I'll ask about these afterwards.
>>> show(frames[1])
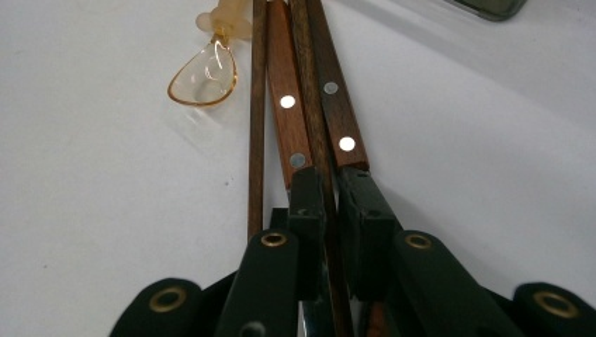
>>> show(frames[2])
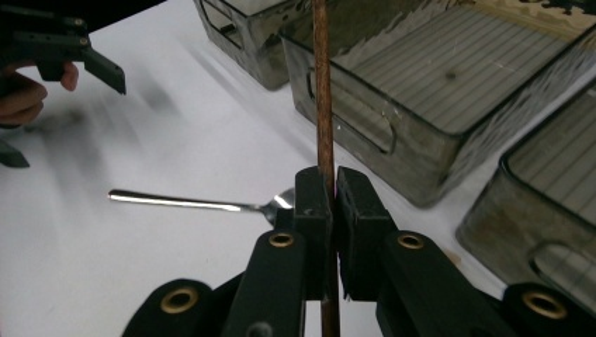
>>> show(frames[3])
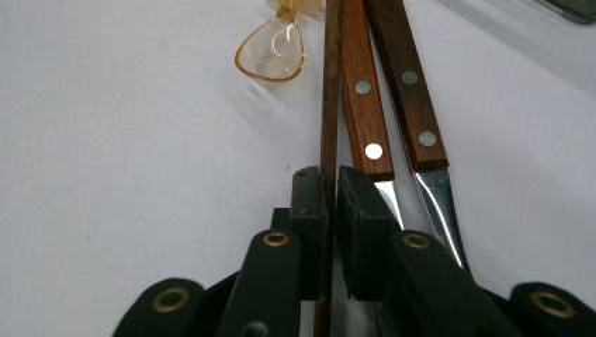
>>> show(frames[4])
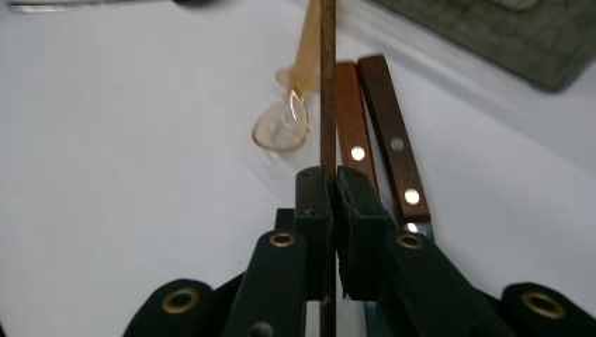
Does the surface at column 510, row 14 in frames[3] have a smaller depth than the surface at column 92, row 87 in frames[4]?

Yes.

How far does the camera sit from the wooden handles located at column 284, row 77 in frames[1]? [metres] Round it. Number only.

0.12

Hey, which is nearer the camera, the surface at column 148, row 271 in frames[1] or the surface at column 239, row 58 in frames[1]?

surface at column 148, row 271 in frames[1]

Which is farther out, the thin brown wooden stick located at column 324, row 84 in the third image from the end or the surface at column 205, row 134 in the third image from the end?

surface at column 205, row 134 in the third image from the end

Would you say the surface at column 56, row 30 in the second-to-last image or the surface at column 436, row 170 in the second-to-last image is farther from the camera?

surface at column 56, row 30 in the second-to-last image

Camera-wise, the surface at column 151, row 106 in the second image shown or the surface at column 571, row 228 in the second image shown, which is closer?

surface at column 571, row 228 in the second image shown

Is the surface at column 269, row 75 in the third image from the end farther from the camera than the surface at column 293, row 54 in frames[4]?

Yes.

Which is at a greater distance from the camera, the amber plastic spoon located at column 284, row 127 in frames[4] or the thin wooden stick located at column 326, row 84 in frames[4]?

amber plastic spoon

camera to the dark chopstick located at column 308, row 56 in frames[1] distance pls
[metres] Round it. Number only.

0.12

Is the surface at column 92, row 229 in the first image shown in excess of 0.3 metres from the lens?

No.

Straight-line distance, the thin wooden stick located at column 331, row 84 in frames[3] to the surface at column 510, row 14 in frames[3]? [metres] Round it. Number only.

0.10

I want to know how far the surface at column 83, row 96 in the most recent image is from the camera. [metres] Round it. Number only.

0.19

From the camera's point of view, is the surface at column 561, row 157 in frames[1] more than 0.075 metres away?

Yes.

